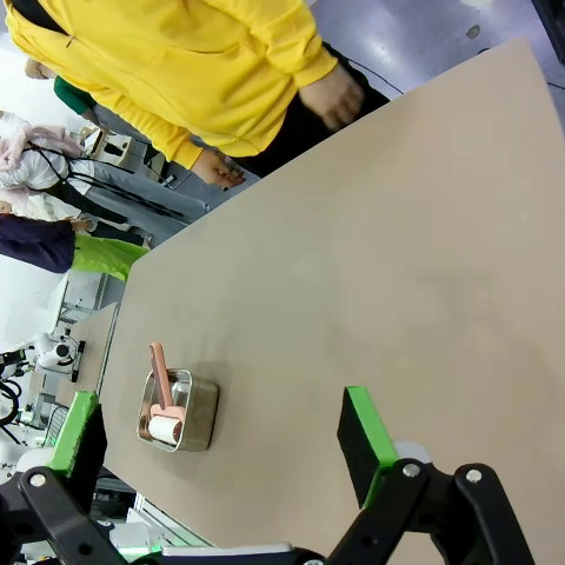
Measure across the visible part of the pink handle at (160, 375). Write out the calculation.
Physical span ≈ 11.0 cm
Opposite edges: (154, 341), (166, 407)
Apparent span = √((166 - 154)² + (407 - 341)²) = 67 px
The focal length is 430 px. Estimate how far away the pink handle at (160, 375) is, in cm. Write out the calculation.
Distance = focal length · physical span / apparent span = 430 · 11.0 / 67 = 70.6 cm
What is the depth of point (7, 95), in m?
3.254
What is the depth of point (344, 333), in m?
0.460
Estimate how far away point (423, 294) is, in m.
0.385
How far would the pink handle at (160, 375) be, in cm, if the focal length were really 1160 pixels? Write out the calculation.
Distance = focal length · physical span / apparent span = 1160 · 11.0 / 67 = 190.4 cm
